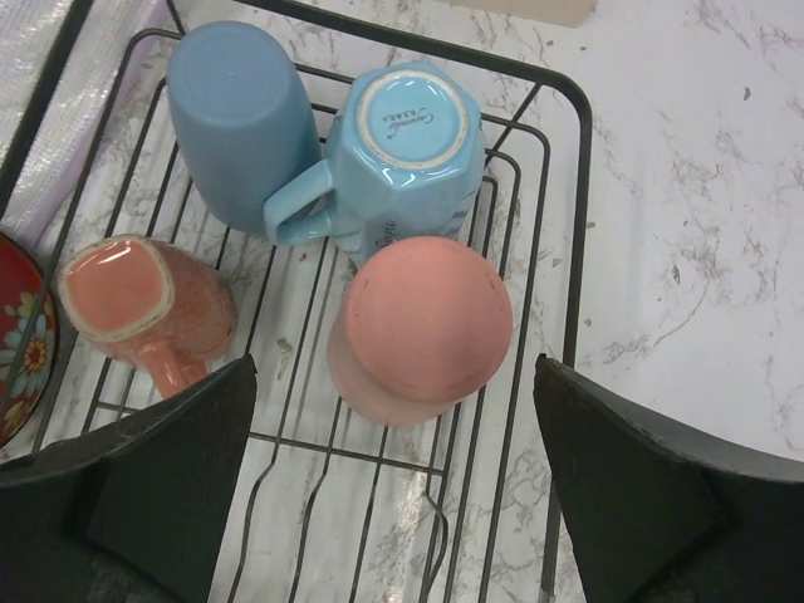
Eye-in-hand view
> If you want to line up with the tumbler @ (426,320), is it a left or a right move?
Right, judging by the image.
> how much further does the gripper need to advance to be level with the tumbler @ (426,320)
1.0 inches in the pointing direction.
